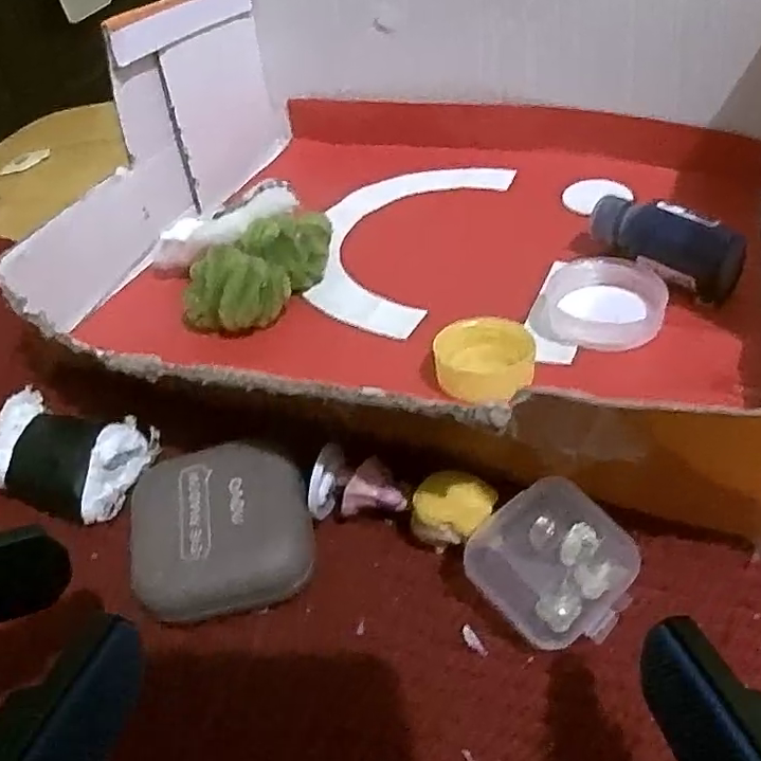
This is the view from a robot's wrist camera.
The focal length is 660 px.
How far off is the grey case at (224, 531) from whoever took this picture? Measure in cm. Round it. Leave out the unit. 16
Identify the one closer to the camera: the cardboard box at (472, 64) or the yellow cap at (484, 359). yellow cap
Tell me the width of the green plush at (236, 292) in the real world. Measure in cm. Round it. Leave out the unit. 4
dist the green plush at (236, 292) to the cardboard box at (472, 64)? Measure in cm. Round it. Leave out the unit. 18
